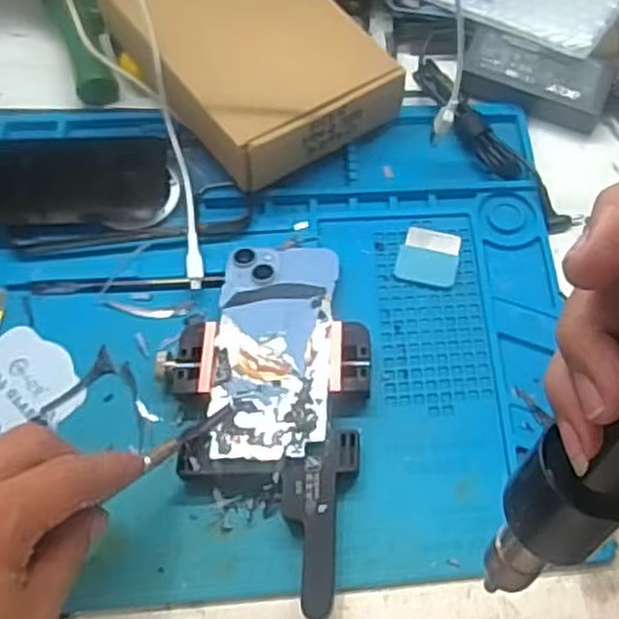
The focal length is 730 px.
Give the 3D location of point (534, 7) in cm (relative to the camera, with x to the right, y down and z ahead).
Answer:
(16.4, -22.0, 50.1)

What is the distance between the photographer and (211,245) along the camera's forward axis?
0.48 m

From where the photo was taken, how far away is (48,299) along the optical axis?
1.578 feet

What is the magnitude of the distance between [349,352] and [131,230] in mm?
166

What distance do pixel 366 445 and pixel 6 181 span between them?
28.8cm

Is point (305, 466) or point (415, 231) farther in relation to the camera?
point (415, 231)

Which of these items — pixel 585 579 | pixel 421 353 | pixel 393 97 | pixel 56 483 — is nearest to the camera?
pixel 56 483

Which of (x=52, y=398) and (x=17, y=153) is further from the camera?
(x=17, y=153)

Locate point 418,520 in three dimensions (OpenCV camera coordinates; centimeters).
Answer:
(6.1, 11.3, 40.1)

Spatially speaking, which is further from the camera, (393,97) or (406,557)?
(393,97)

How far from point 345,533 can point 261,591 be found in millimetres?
50

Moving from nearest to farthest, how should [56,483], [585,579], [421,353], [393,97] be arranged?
[56,483] → [585,579] → [421,353] → [393,97]

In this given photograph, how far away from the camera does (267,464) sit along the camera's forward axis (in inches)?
15.80

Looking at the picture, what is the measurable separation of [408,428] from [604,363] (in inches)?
9.15

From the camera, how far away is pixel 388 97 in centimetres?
49.4

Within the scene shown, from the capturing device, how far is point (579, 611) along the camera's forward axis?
0.38 metres

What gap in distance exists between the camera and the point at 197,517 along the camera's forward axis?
0.41 meters

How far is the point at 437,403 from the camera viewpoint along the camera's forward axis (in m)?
0.43

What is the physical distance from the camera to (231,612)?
0.39 meters

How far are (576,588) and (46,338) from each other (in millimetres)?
333

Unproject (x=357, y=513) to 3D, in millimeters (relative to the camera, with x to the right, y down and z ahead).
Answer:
(28, 109, 404)

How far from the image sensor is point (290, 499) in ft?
1.29

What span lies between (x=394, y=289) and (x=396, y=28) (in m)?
0.23
